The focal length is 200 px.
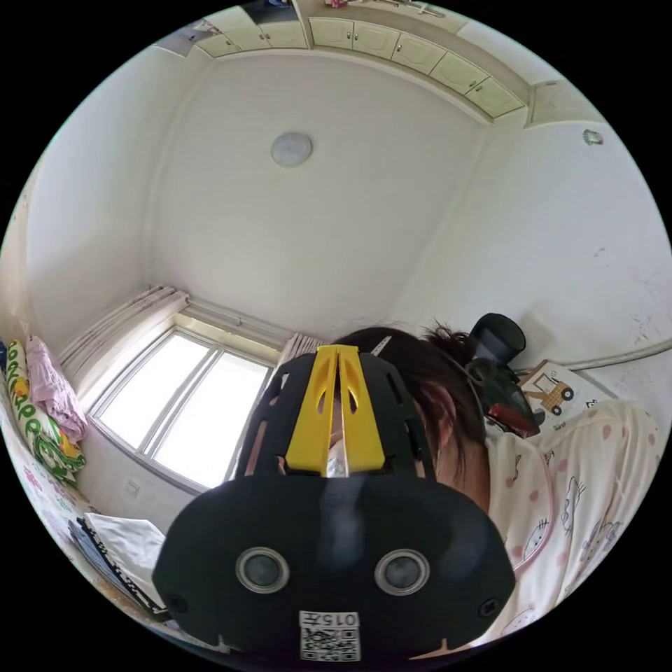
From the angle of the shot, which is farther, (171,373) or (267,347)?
(267,347)

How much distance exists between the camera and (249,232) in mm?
2909

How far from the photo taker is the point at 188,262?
311.9 centimetres

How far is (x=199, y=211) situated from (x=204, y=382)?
10.191 ft

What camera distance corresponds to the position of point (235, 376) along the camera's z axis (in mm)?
3180

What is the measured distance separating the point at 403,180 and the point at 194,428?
4.85 m

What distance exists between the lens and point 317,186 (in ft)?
8.27

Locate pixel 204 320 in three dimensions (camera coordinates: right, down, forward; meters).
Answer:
(-2.679, -0.448, 3.368)

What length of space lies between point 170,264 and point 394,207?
14.807 ft

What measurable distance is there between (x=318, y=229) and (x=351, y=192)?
0.81 metres

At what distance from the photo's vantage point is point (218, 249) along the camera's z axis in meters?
3.05

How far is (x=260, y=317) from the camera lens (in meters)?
3.85

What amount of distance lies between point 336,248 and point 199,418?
3398 millimetres

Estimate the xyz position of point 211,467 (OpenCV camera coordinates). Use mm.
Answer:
(-1625, 1580, 1892)

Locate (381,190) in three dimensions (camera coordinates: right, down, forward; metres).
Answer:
(0.647, -2.390, 2.528)

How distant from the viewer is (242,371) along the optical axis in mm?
3331

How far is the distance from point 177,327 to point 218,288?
3.991ft

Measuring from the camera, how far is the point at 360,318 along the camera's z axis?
12.374 feet

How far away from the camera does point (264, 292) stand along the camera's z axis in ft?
11.62
